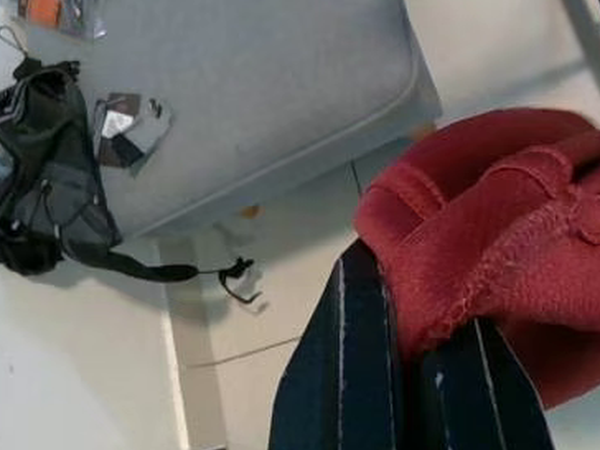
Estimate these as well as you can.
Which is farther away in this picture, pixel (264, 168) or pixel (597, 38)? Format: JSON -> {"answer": "pixel (597, 38)"}
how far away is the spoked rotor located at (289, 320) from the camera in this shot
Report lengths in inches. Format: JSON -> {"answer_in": null}
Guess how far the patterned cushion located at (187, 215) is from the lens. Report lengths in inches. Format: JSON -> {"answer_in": null}
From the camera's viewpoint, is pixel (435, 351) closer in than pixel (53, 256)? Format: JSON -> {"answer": true}
